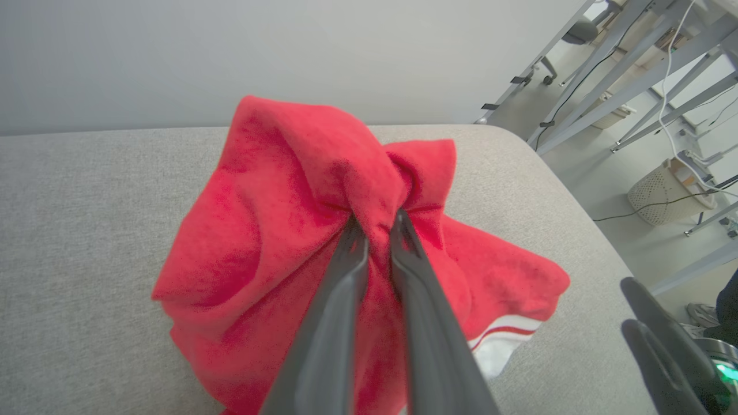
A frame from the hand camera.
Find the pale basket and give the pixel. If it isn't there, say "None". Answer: (663, 192)
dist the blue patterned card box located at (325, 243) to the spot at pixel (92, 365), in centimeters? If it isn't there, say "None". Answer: None
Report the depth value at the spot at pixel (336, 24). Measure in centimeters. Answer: About 43.1 centimeters
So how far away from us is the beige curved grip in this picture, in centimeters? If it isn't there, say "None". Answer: None
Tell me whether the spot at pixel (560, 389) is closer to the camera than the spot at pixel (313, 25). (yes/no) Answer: Yes
